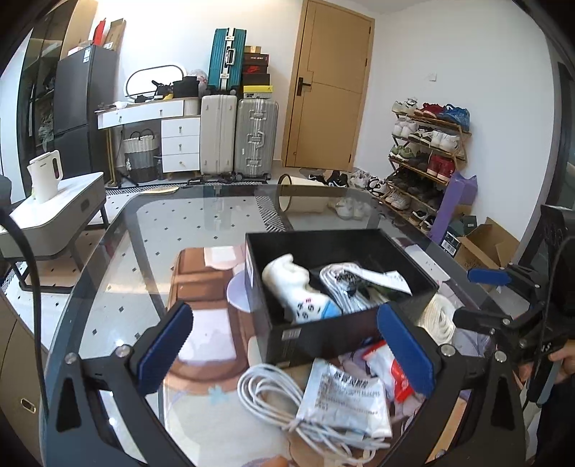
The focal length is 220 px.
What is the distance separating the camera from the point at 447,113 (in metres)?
1.010

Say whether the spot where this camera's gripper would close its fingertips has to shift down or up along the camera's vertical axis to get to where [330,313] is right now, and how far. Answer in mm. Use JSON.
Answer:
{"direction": "down", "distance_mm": 25}

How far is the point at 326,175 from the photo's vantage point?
2.270 metres

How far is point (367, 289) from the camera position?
0.233 metres

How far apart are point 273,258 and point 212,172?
5.833ft

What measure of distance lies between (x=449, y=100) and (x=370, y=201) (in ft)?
5.112

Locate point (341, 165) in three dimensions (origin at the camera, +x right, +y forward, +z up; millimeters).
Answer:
(700, 2602, 920)

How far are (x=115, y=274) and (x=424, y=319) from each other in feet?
1.328

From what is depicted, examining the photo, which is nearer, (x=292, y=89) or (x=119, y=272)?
(x=119, y=272)

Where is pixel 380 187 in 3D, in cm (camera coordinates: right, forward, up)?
(89.8, 193.1, 49.1)

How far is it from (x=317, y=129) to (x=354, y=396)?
254.2 cm

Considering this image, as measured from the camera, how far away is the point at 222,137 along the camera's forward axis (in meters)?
1.633

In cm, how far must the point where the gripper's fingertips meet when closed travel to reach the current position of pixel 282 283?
7.1

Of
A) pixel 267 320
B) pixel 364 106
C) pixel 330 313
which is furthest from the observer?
pixel 364 106

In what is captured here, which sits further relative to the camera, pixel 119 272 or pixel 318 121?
pixel 318 121

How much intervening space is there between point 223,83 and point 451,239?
2036 mm

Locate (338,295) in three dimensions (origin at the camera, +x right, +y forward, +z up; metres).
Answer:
(0.058, 0.237, -0.063)

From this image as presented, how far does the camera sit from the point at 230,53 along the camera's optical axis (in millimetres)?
1264

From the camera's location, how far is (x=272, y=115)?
1624 millimetres

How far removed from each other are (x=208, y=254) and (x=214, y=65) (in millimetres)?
1789

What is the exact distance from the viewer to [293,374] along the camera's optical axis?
0.563ft

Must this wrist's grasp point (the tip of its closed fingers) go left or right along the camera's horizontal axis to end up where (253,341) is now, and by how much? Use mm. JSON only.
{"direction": "left", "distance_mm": 31}

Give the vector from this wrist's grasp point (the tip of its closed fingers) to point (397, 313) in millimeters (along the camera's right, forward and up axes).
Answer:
(51, -42, 1)

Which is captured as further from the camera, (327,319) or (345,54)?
(345,54)

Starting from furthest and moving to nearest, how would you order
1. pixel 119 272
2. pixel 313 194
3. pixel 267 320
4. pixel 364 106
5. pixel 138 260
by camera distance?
pixel 364 106 → pixel 313 194 → pixel 138 260 → pixel 119 272 → pixel 267 320

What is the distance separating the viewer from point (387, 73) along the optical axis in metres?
1.693

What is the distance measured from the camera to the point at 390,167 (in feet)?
6.607
